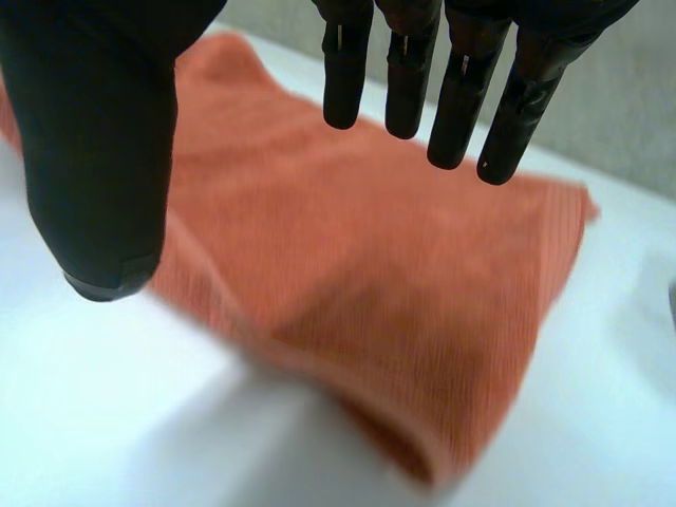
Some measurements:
Depth to the towel seen at x=370, y=286, please. 265 mm.
Is pixel x=561, y=149 more remote from the camera than pixel x=547, y=483? Yes.
Looking at this photo, what's the depth of pixel x=334, y=469? 166 mm.
